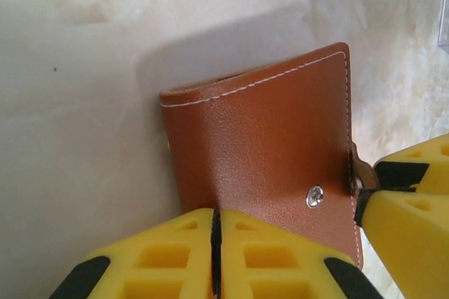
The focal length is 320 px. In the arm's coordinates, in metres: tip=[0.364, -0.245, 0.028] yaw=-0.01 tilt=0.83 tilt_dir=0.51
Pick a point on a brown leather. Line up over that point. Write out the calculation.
Brown leather: pixel (257, 136)
Going straight down, the gripper lands at: (188, 210)
Error right in the image ~ 0.013 m
Error up in the image ~ 0.025 m
Image right, in the arm's axes = (cos(yaw), sin(yaw)) = (cos(-0.01), sin(-0.01)) = (1.000, -0.010)
Image up, in the arm's axes = (-sin(yaw), cos(yaw)) = (0.010, 1.000)
Move = error right * image right + error up * image up = 0.013 * (1.000, -0.010) + 0.025 * (0.010, 1.000) = (0.013, 0.025) m
New position = tip + move = (0.364, -0.245) + (0.013, 0.025) = (0.377, -0.220) m
Distance to move = sqrt(0.013**2 + 0.025**2) = 0.028 m
Lined up already (within 0.02 m)? 0.028 >= 0.02, so no
